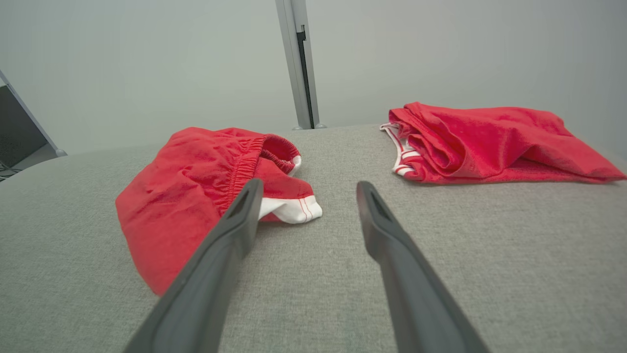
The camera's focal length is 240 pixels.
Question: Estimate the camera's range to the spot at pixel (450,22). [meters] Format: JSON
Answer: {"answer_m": 0.522}

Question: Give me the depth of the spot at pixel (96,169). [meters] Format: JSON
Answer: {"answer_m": 0.393}

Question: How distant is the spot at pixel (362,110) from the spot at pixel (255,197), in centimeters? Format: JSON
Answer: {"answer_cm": 62.7}

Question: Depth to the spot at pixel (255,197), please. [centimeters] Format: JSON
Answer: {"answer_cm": 9.5}

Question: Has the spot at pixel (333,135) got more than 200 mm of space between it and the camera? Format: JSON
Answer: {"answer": true}

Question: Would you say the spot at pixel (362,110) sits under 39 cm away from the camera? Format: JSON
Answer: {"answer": false}

